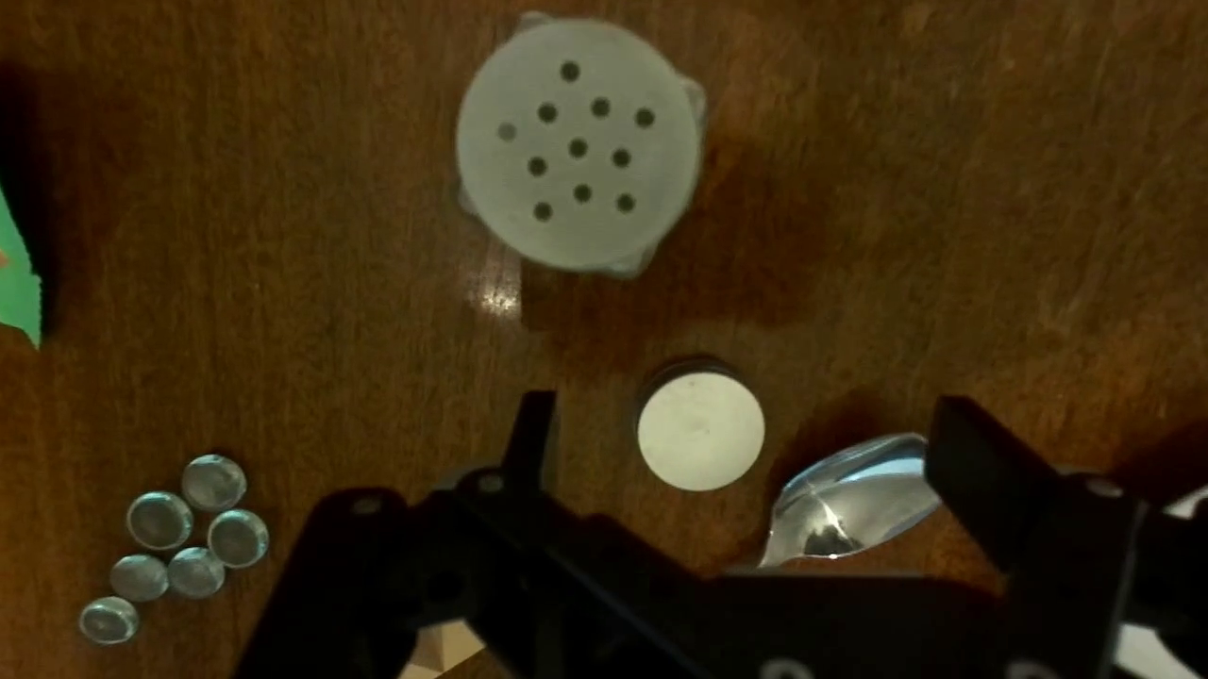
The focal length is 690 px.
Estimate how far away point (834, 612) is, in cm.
8.9
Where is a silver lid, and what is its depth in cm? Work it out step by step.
Pixel: (702, 430)
Opposite edges: (636, 429), (764, 429)
Size in the image = 764 - 636 = 128 px
True size: about 4.2 cm
Distance from the camera = focal length * true size / size in the image = 690 * 4.2 / 128 = 22.6 cm
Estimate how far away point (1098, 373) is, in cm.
23.4
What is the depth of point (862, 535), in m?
0.227
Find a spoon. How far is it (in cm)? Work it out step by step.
Pixel: (849, 501)
Opposite edges: (824, 459), (861, 551)
Size in the image = sqrt((861 - 824)^2 + (551 - 459)^2) = 99 px
True size: about 3.3 cm
Distance from the camera = focal length * true size / size in the image = 690 * 3.3 / 99 = 23.0 cm
